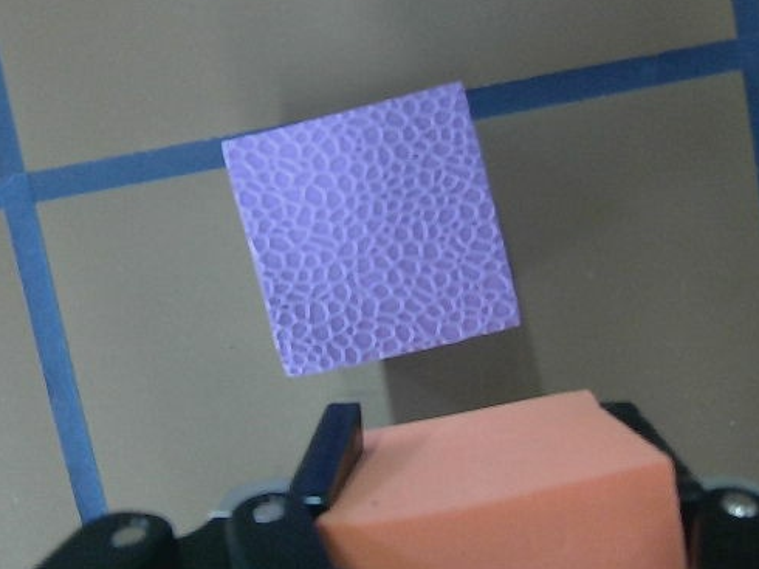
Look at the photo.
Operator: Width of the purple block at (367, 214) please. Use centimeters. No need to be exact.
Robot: 6 centimeters
